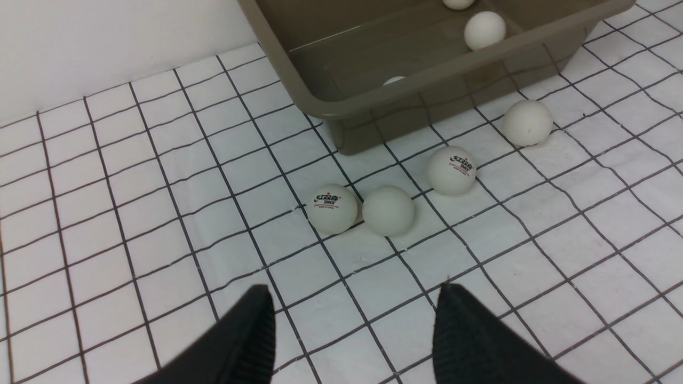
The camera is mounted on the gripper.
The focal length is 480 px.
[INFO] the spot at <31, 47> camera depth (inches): 18
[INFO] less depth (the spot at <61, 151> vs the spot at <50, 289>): spot at <50, 289>
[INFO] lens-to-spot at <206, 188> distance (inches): 17
